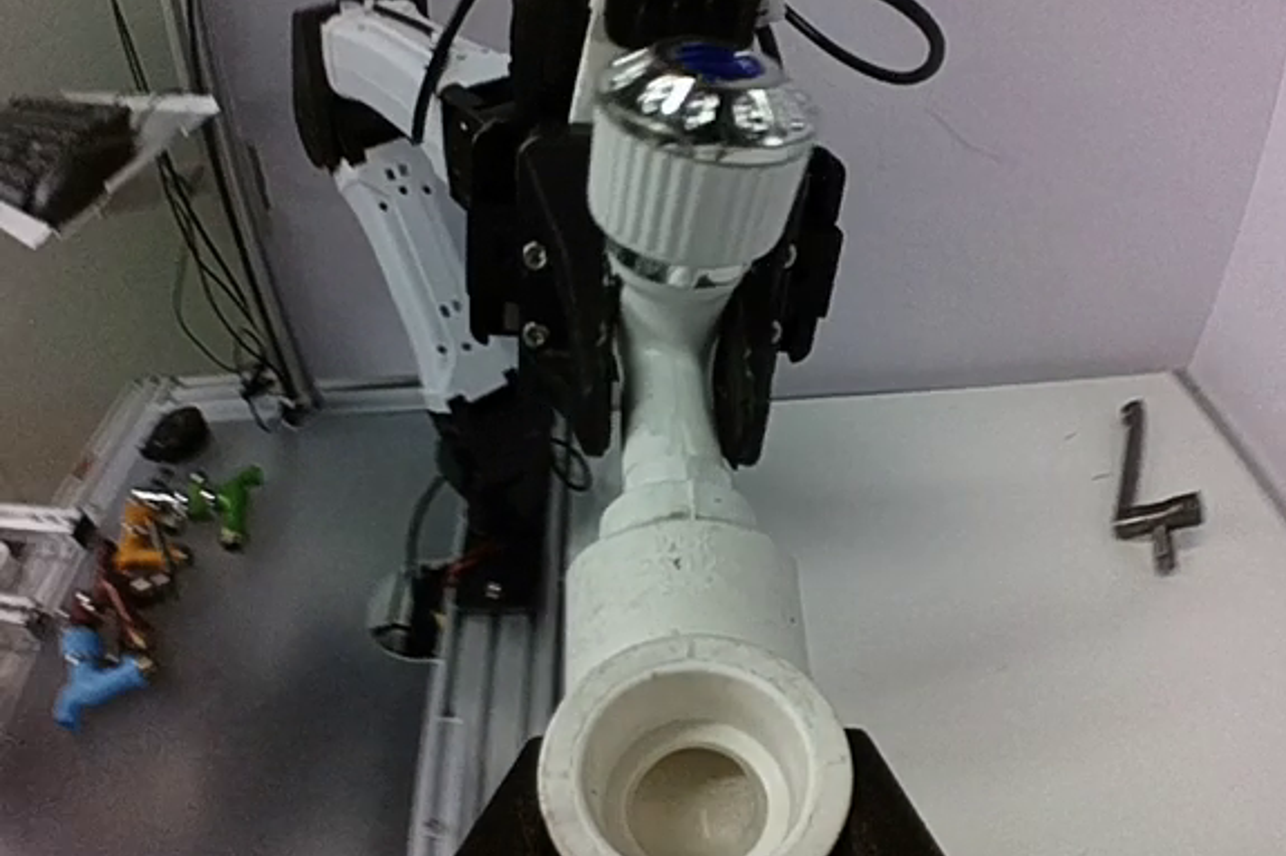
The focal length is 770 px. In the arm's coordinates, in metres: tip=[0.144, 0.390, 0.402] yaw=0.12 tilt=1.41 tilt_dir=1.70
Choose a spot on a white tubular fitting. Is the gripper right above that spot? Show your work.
White tubular fitting: at (694, 781)
Going straight down, the gripper lands at: (716, 759)
Offset right in the picture ≈ -0.003 m
Offset up in the picture ≈ -0.009 m
Picture right, in the arm's axes = (cos(yaw), sin(yaw)) = (cos(0.12), sin(0.12)) = (0.993, 0.120)
Picture up, in the arm's axes = (-sin(yaw), cos(yaw)) = (-0.120, 0.993)
Move = offset right · picture right + offset up · picture up = -0.003 · (0.993, 0.120) + (-0.009) · (-0.120, 0.993) = (-0.002, -0.009) m
Target = tip + move = (0.144, 0.390) + (-0.002, -0.009) = (0.142, 0.381) m
Distance to move = √((-0.002)² + (-0.009)²) = 0.009 m
Lined up (within 0.02 m)? 0.009 < 0.02, so yes
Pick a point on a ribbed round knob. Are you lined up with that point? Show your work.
Ribbed round knob: at (703, 139)
Going straight down, the gripper lands at: (716, 759)
Offset right in the picture ≈ 0.000 m
Offset up in the picture ≈ 0.067 m
Picture right, in the arm's axes = (cos(yaw), sin(yaw)) = (cos(0.12), sin(0.12)) = (0.993, 0.120)
Picture up, in the arm's axes = (-sin(yaw), cos(yaw)) = (-0.120, 0.993)
Move = offset right · picture right + offset up · picture up = 0.000 · (0.993, 0.120) + 0.067 · (-0.120, 0.993) = (-0.008, 0.067) m
Target = tip + move = (0.144, 0.390) + (-0.008, 0.067) = (0.136, 0.457) m
Distance to move = √((-0.008)² + 0.067²) = 0.067 m
Lined up (within 0.02 m)? 0.067 ≥ 0.02, so no
